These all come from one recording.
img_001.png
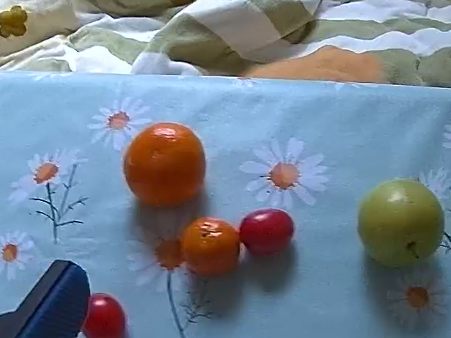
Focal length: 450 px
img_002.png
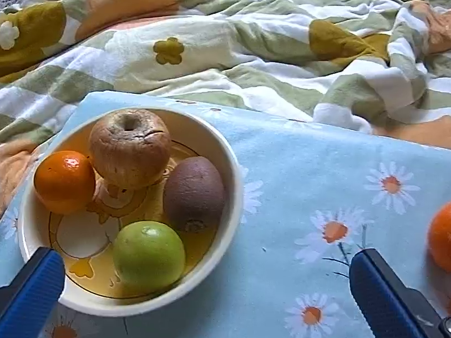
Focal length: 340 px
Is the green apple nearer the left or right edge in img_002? Left.
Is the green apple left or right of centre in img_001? Right.
